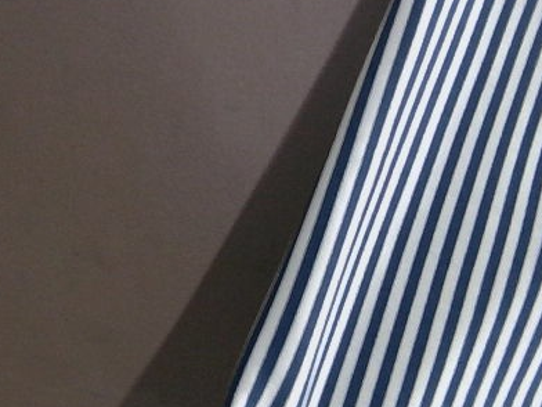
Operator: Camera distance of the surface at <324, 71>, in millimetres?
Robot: About 188 millimetres.
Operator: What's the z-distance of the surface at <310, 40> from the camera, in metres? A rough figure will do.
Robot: Approximately 0.19 metres.
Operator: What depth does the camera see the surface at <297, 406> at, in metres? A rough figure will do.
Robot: About 0.19 metres.
